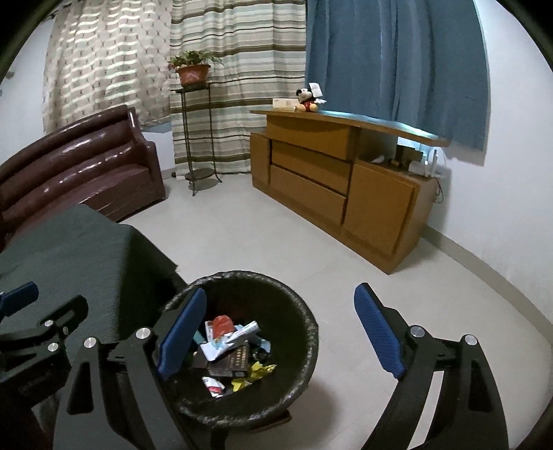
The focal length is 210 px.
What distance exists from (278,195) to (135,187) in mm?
1156

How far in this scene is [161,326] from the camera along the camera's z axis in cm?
7.1

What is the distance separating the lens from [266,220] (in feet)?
4.510

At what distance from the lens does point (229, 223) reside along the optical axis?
135.2 centimetres

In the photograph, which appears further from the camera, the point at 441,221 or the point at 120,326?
the point at 441,221

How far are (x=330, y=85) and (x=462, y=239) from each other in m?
1.404

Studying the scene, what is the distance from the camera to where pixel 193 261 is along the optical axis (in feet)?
3.463

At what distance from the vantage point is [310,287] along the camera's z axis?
3.011 ft

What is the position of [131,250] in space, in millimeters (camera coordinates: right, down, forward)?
(-202, 23, 236)

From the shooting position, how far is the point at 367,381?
53.9 cm

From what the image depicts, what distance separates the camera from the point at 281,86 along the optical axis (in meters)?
1.544

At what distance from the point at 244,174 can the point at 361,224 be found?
143.1cm

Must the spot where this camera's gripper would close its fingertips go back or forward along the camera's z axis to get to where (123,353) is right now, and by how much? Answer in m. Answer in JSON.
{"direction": "back", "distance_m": 0.077}

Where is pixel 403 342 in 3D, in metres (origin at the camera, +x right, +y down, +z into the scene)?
(0.048, 0.042, 0.064)

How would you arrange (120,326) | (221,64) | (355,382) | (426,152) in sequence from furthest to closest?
(221,64), (426,152), (355,382), (120,326)

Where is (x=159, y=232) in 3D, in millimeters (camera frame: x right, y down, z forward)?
(-806, -4, 1259)

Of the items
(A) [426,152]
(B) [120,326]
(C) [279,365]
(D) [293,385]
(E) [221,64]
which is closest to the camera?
(B) [120,326]

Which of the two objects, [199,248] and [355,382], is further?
[199,248]

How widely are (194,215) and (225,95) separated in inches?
45.69

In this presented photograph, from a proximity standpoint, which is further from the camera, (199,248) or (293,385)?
(199,248)

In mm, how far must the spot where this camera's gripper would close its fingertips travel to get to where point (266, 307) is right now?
216

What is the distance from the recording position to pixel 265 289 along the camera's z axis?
321 millimetres

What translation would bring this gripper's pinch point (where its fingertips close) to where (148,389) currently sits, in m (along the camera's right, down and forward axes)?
(-0.041, 0.010, -0.088)

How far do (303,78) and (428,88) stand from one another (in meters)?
1.114

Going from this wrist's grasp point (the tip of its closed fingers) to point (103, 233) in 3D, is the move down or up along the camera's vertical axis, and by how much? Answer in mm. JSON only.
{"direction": "up", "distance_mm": 37}

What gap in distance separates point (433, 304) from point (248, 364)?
0.936 metres

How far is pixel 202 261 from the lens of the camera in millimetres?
1056
